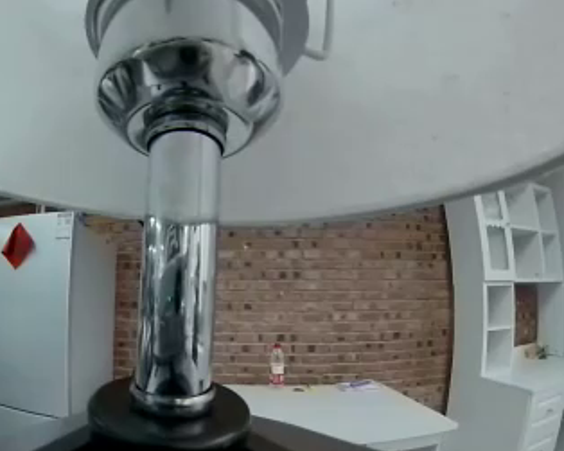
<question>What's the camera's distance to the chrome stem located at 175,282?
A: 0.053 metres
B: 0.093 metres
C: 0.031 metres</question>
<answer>A</answer>
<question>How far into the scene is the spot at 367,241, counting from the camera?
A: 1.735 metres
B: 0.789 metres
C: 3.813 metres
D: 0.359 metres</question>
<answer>A</answer>
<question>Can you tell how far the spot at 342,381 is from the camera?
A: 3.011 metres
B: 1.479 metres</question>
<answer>B</answer>
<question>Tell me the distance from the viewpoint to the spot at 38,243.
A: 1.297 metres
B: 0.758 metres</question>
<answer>B</answer>
